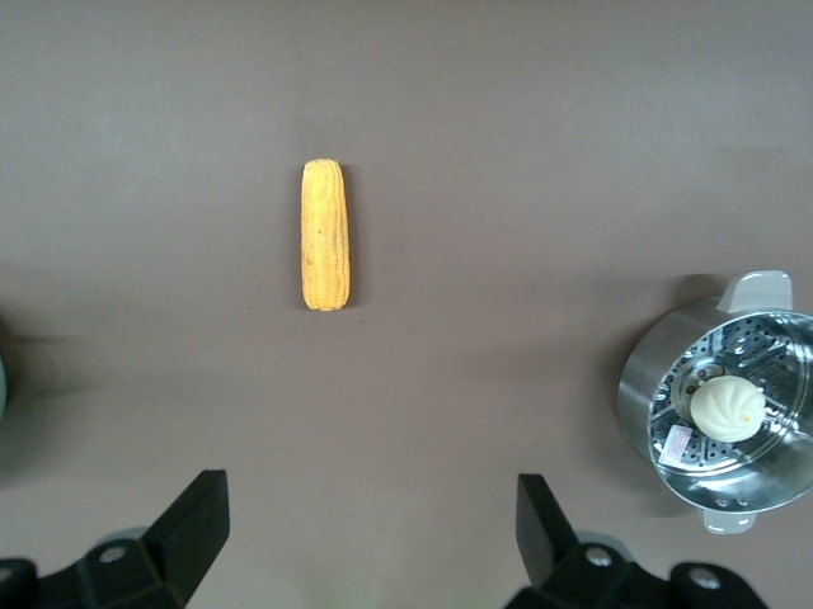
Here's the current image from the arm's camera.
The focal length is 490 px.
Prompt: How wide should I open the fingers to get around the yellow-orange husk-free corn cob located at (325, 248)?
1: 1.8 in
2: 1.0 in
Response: 1: 1.8 in

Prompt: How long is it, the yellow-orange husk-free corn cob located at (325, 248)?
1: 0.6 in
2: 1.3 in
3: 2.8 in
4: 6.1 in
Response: 4: 6.1 in

